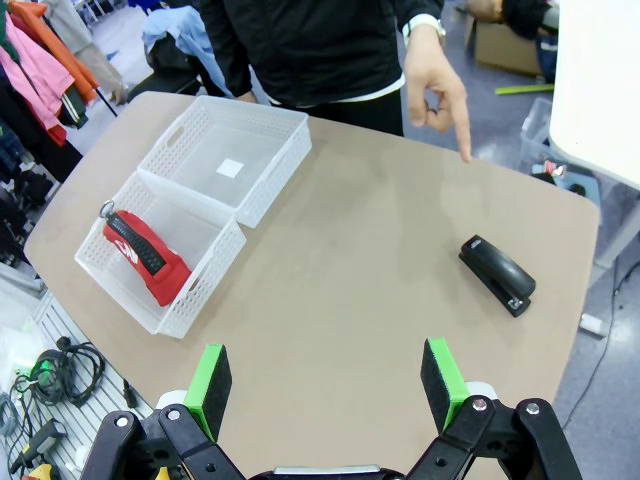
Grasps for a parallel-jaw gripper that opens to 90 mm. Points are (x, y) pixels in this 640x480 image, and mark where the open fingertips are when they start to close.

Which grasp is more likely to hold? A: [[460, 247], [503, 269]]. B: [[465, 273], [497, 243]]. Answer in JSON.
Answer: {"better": "B", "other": "finger_hits_object"}

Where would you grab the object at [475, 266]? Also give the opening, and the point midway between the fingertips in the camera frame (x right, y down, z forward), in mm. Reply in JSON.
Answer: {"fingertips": [[483, 289], [512, 256]], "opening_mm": 64, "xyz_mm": [231, 33, 433]}

